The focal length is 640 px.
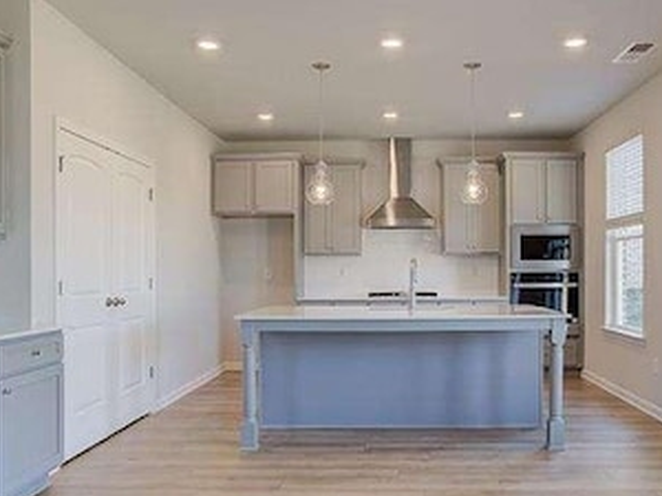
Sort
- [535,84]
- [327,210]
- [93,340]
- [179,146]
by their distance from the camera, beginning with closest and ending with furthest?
1. [93,340]
2. [535,84]
3. [179,146]
4. [327,210]

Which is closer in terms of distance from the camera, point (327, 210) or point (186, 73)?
point (186, 73)

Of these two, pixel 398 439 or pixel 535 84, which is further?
pixel 535 84

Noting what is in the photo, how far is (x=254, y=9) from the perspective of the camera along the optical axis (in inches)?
148

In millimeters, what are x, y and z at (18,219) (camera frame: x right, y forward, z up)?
(-1679, 3630, 148)

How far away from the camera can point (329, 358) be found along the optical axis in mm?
4607

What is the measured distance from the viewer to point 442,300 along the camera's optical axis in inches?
276

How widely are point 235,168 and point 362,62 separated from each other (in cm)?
271

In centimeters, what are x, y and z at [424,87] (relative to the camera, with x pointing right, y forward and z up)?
(78, 530, 131)

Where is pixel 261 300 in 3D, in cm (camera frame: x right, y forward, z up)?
(-78, 746, -62)

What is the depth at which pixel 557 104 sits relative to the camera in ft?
19.1

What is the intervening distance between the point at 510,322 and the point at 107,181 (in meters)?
2.86

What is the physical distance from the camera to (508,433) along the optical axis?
4383mm

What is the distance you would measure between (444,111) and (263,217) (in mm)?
2413

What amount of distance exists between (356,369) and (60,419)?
1.95 metres

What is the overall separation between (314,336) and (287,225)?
3.03 meters

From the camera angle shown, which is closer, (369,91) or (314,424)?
(314,424)

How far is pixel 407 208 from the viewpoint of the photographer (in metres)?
6.23

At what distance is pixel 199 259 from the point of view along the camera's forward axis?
6610mm

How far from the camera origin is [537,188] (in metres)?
6.82

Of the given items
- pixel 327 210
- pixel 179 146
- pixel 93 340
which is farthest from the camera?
pixel 327 210

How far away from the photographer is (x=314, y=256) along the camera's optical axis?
7376 millimetres

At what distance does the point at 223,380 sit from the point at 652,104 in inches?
187
